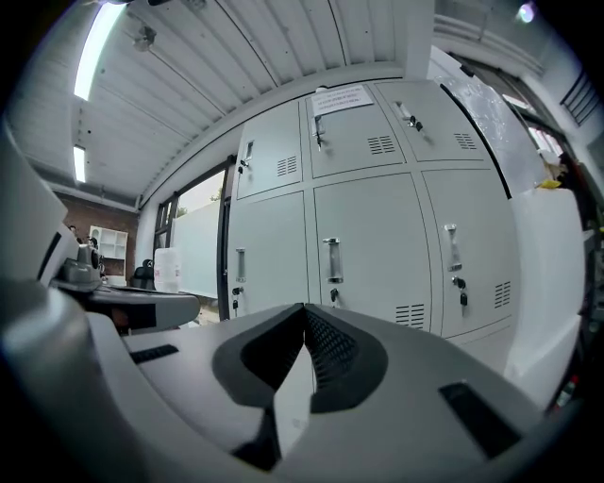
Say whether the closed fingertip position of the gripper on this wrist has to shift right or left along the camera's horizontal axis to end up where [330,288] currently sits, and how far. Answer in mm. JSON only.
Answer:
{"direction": "right", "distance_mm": 69}

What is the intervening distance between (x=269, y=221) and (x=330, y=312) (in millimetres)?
367

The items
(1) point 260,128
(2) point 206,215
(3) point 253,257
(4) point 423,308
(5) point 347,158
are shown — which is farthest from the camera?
(2) point 206,215

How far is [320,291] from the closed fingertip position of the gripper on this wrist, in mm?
253

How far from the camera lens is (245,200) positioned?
0.473 m

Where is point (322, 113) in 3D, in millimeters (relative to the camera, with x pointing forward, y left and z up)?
(422, -62, 446)

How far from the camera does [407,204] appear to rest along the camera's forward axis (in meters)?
0.298

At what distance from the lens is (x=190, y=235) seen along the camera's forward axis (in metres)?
1.906

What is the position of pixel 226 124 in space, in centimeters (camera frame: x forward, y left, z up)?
(130.5, 93.7, 132.2)

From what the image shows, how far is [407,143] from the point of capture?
1.021 feet

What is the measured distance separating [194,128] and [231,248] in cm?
224.3

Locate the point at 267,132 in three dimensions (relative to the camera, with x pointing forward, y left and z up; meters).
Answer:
(0.503, 0.155, 0.429)

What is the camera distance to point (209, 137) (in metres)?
1.421

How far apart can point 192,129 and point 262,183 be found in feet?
7.212

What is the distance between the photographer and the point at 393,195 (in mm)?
313

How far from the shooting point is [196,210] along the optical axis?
1.938 m

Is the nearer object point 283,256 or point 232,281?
point 283,256

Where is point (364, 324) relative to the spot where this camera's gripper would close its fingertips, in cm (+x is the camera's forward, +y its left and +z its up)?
(-3.6, -4.1, 0.3)

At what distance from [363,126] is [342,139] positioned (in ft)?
0.278

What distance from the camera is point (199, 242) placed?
69.85 inches

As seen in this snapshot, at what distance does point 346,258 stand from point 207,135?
2.227 m

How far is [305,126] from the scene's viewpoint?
0.439 m

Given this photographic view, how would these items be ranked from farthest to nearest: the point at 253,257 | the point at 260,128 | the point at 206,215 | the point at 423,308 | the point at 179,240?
the point at 179,240 → the point at 206,215 → the point at 260,128 → the point at 253,257 → the point at 423,308

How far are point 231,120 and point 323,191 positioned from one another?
1749mm

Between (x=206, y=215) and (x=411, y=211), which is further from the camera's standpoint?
(x=206, y=215)

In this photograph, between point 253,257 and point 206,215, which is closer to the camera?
point 253,257

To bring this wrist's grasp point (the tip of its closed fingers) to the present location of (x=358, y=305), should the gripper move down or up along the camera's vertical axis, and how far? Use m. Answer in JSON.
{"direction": "down", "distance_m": 0.109}
